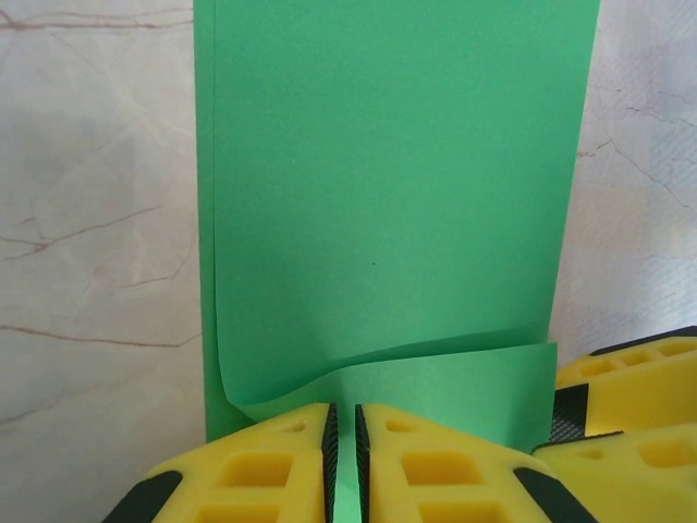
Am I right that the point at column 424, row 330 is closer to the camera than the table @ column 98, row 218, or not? No.
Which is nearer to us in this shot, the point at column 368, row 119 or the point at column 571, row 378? The point at column 368, row 119.
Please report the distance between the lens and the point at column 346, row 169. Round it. 9 cm.
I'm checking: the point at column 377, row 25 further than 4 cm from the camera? Yes.
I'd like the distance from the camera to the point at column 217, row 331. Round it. 8 cm.
